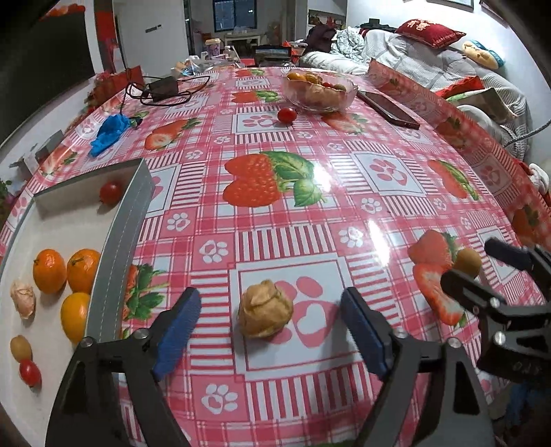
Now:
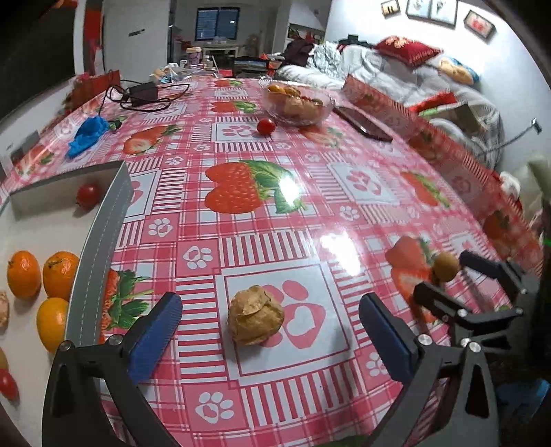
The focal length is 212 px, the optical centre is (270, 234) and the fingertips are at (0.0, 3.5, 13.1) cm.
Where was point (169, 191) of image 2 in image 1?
[188, 186]
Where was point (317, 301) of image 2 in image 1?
[331, 298]
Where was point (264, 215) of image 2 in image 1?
[282, 208]
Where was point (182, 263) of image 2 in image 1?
[198, 257]
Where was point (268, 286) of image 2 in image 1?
[282, 282]
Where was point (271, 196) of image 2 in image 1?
[291, 188]
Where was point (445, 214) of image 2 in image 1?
[474, 206]
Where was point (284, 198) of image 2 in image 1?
[304, 191]
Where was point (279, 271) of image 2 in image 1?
[294, 267]
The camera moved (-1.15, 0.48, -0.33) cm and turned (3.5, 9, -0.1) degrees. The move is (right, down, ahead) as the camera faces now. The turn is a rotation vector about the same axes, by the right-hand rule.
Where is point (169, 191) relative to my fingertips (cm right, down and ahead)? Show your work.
Same point in image 1: (188, 186)
Lens distortion: too large to triangulate
Depth by eye ≈ 16.9 cm
Right of the camera ≈ -8.9 cm
Down from the camera ≈ -3.8 cm
Offset = (right, down, depth) − fingertips = (-8.9, -3.8, 16.9) − (0.0, 3.5, 13.1) = (-8.9, -7.3, 3.8) cm
Is that point where the fingertips would close? no
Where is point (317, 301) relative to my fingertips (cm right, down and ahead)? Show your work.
Same point in image 1: (331, 298)
Lens distortion: small
With the camera's turn undone = (331, 298) rotated by (-3.5, -9, 0.1) degrees = (297, 310)
Shift in x = 297 − 317 = -20 px
Pixels from centre = 297 − 270 = 27 px
Depth = (focal length × move right − pixels from centre × move ahead) / shift = (212 × (-1.15) − 27 × (-0.33)) / (-20) = (-243.8 − (-8.91)) / (-20) = -234.89 / (-20) = 11.7 cm
Right of the camera ≈ 2.8 cm
Down from the camera ≈ 3.9 cm
Offset = (right, down, depth) − fingertips = (2.8, 3.9, 11.7) − (0.0, 3.5, 13.1) = (2.8, 0.4, -1.4) cm
Is that point where the fingertips would close? maybe
